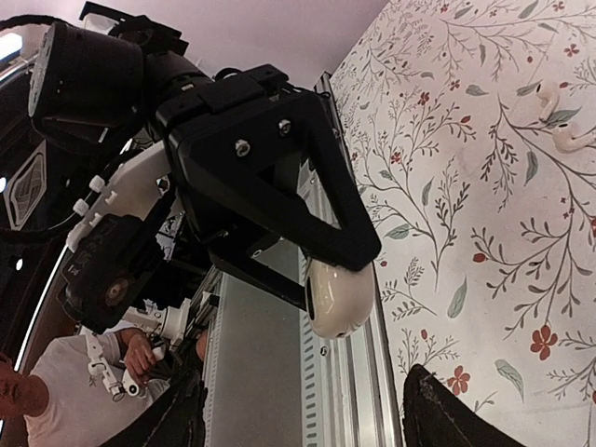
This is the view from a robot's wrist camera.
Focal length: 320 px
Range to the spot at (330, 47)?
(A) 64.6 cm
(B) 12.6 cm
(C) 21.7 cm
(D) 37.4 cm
A
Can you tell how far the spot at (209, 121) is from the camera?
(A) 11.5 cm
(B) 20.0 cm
A
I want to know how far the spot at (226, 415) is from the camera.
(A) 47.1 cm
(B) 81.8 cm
A
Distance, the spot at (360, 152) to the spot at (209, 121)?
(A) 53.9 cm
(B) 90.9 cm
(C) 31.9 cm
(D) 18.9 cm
C
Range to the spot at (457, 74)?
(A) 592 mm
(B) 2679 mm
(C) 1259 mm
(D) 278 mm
D
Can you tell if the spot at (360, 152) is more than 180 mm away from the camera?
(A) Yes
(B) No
A
